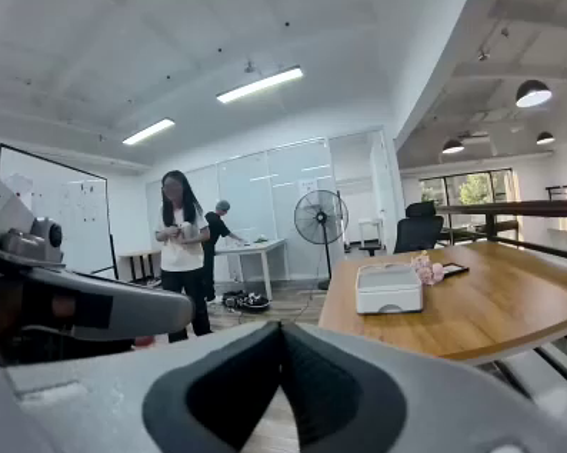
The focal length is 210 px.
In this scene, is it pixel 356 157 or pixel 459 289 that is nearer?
pixel 459 289

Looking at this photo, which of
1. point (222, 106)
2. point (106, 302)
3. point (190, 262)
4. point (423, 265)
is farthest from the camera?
point (222, 106)

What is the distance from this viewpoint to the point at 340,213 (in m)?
3.377

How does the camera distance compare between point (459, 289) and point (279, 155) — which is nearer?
point (459, 289)

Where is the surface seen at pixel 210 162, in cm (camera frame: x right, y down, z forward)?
(-149.5, -132.0, 419.1)

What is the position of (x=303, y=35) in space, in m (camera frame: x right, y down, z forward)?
(0.308, -2.775, 2.503)

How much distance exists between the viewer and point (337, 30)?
239.5 centimetres

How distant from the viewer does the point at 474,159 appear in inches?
186.80

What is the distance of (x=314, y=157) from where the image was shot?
11.842ft

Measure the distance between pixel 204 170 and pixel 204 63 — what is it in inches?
80.76

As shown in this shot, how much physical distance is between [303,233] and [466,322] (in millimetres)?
3005

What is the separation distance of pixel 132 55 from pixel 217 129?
209.8 cm

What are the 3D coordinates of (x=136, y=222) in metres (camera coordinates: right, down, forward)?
(-3.602, -0.086, 4.677)

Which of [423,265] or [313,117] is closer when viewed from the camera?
[423,265]

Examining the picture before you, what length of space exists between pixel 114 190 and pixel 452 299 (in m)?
5.882

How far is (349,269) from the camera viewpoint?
115.8 cm

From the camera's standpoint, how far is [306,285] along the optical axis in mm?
3427

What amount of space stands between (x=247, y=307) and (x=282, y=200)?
192.1cm

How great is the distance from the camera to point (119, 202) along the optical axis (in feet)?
14.187

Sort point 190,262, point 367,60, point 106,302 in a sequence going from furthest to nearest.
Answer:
point 367,60 > point 190,262 > point 106,302

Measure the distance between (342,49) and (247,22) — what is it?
57.34 inches

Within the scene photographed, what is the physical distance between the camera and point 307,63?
9.663 feet

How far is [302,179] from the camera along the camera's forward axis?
3.686 metres
